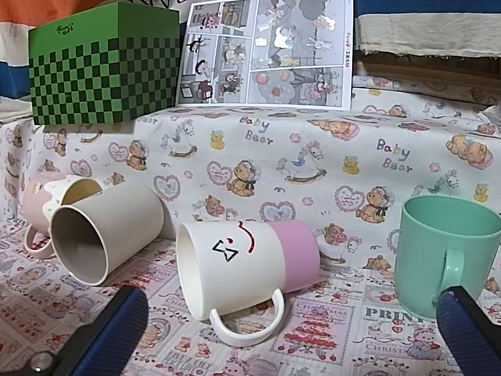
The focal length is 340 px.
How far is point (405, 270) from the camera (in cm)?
26.7
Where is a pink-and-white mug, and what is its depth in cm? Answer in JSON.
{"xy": [46, 191], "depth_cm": 32.2}
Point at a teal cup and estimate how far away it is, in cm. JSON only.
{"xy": [449, 239], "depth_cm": 22.4}
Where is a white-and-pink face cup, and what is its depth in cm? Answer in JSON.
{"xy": [232, 264], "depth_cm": 23.9}
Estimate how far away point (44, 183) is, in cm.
33.0
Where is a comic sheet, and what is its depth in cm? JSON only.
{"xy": [260, 50], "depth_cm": 40.6}
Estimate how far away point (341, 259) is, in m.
0.348
